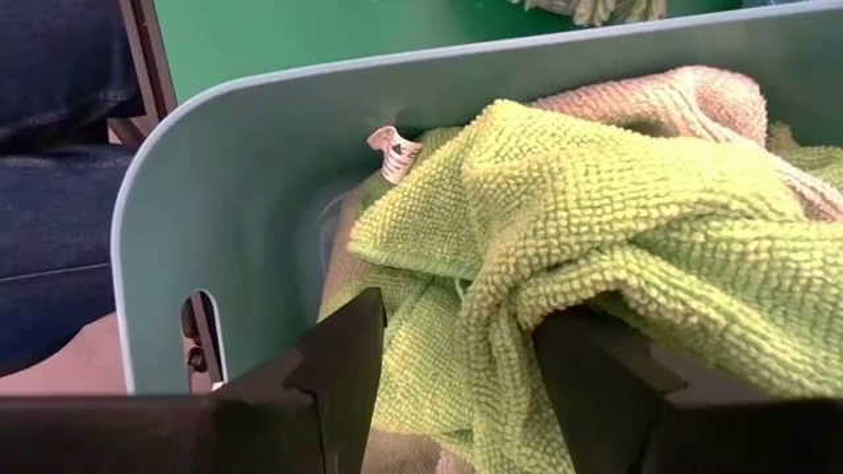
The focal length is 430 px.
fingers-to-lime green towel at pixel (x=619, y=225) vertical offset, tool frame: Up: 1.1 in.
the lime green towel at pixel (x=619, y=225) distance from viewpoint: 3.4 in.
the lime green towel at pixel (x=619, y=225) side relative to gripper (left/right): Right.
